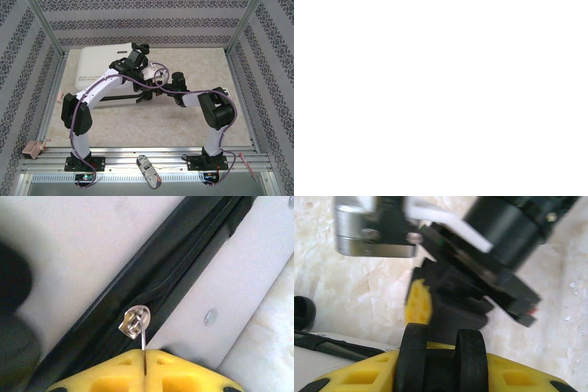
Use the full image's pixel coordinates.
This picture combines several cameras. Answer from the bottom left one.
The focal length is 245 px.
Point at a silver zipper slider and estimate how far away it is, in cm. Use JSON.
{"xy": [136, 321], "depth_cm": 9.2}
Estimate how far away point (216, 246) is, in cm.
12.0
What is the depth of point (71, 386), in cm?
6.5
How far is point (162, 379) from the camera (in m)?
0.069
